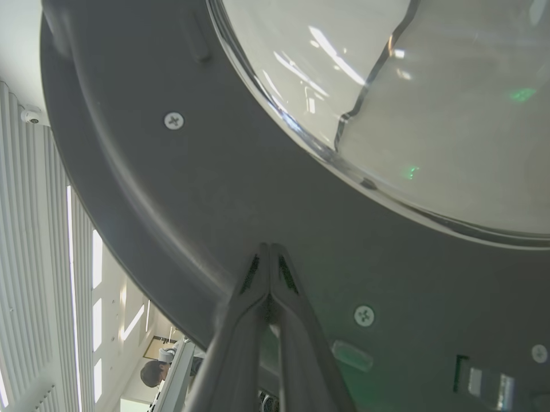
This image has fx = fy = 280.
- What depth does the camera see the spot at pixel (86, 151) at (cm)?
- 10.9 centimetres.
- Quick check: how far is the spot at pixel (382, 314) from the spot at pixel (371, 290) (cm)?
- 0.9 centimetres.
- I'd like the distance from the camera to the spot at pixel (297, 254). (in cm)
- 11.2 centimetres.
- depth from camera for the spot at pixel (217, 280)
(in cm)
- 10.6 centimetres.
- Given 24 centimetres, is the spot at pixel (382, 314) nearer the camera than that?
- Yes.
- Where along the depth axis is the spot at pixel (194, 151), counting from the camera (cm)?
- 11.1 centimetres.
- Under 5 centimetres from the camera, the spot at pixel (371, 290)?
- No.
